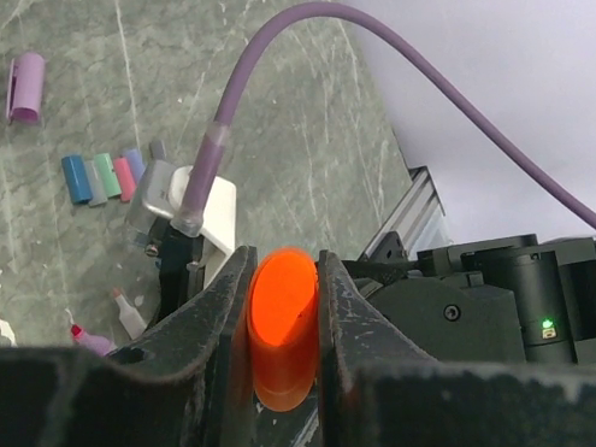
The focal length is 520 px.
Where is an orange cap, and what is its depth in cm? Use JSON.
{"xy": [284, 282], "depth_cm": 11.3}
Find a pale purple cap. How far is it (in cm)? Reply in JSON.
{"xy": [27, 65], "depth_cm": 31.7}
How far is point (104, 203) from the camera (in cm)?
35.1
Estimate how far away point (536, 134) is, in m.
0.759
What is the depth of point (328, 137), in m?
0.631
